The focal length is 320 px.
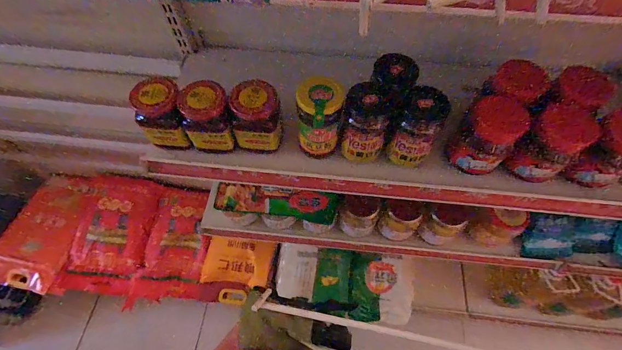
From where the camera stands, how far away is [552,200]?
0.514 meters

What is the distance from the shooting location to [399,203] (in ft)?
2.278

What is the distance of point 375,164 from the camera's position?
0.514 meters

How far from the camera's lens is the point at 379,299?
45.84 inches

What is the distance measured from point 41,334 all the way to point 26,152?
82.3 centimetres

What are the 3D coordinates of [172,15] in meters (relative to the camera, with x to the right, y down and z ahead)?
(-0.265, -0.305, 0.602)

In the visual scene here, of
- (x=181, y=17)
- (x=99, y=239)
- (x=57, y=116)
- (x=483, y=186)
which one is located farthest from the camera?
(x=57, y=116)

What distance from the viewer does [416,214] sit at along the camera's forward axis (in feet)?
2.335

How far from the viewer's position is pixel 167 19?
60.5 centimetres

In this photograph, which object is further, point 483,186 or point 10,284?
point 10,284

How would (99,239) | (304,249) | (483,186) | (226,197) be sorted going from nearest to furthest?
(483,186) → (226,197) → (304,249) → (99,239)

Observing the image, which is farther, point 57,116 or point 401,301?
point 57,116

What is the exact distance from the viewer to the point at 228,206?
694 mm

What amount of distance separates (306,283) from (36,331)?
4.282 ft

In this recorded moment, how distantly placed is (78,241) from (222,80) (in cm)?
106.3

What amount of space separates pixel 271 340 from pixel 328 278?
0.872 metres

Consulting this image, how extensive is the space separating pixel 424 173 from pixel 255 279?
2.917ft

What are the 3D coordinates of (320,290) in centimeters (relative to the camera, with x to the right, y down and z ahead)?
(3.4, 40.8, 111.2)

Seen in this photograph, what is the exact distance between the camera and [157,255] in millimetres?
1223

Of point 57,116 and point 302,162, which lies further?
point 57,116

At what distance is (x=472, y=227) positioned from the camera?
711mm

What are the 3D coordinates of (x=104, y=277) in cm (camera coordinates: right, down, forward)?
(-82.4, 40.9, 125.8)

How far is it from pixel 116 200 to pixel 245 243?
1.830 feet
